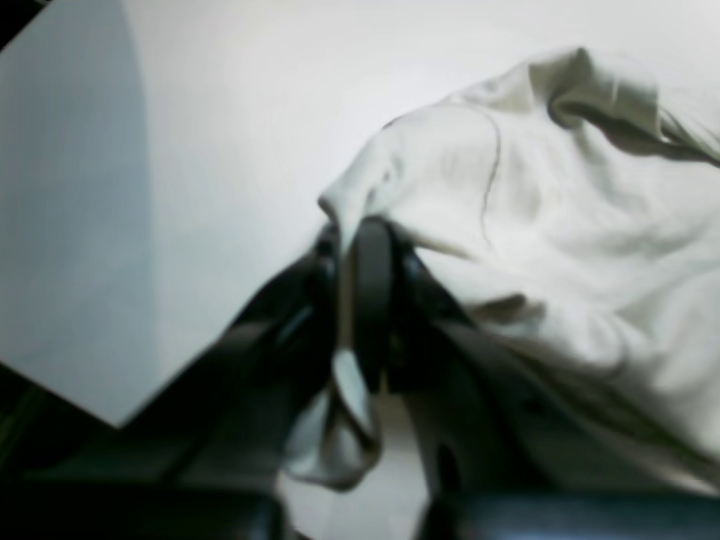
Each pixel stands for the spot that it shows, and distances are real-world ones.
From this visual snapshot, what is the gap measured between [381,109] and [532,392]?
0.189 metres

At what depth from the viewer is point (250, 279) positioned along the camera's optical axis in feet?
0.619

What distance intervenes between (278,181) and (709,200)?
0.699 ft

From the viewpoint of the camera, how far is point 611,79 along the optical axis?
7.30 inches

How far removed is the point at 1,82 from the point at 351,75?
0.178 m

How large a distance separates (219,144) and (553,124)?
16.6 centimetres

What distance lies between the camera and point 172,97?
210mm

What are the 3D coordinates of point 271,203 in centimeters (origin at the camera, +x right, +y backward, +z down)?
(-4.4, -20.0, -3.2)

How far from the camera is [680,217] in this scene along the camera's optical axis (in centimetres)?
19.6

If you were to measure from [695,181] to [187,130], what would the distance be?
256 millimetres

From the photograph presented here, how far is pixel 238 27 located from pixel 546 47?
181 millimetres

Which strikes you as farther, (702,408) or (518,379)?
(702,408)

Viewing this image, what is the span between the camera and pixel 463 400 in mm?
71

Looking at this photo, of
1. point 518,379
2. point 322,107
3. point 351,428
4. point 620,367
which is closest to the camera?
point 518,379

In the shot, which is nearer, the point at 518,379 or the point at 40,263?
the point at 518,379

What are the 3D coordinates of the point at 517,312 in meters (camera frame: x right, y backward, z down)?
(0.057, -0.148, 0.015)

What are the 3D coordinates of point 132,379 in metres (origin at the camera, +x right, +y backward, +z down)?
(-0.098, -0.172, 0.047)

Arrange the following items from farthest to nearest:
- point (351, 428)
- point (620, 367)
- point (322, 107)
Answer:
point (322, 107) → point (620, 367) → point (351, 428)

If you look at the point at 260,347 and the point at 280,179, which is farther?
the point at 280,179

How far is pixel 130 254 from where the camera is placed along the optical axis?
0.186 meters

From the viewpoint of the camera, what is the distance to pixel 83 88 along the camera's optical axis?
20.5 centimetres

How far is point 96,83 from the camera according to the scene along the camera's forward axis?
0.679 ft

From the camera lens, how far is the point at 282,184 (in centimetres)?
20.3
